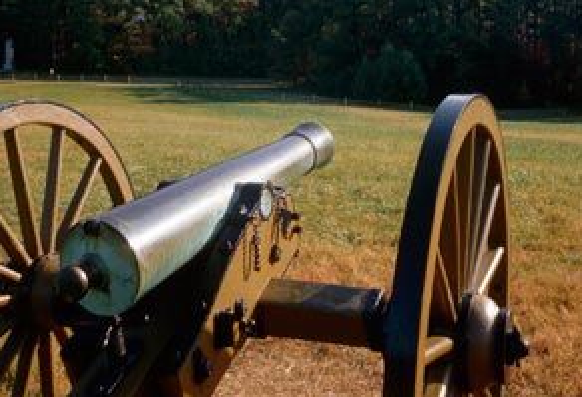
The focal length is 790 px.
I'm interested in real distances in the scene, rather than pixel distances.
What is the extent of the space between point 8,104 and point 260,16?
243 feet

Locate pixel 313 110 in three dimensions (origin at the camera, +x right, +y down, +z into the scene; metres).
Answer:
(1.11, -4.27, 38.76)

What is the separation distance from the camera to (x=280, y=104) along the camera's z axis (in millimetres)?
43132

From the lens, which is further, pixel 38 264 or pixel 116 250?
pixel 38 264

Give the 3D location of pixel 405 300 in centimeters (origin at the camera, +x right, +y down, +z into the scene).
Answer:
(30, 27, 206)

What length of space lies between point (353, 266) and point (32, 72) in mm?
63812

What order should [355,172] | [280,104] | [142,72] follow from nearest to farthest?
[355,172], [280,104], [142,72]

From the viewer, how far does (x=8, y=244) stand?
329 centimetres

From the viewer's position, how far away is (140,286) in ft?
7.25

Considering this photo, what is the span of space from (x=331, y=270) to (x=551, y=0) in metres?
57.6

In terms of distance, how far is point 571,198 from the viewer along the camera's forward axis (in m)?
12.1

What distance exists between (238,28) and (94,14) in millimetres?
13299

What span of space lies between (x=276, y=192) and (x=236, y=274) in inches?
23.1

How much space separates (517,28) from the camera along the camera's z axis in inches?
2283

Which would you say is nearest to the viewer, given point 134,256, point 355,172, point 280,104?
point 134,256

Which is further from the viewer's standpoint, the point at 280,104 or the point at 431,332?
the point at 280,104

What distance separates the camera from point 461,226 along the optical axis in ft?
9.26

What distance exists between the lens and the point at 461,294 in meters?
2.81

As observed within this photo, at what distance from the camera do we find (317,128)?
14.7 ft

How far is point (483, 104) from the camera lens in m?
2.73

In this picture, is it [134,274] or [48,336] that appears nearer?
[134,274]

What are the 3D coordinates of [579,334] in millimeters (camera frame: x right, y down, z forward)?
(2118, 1000, 5813)

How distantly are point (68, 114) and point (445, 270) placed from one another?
6.10 feet
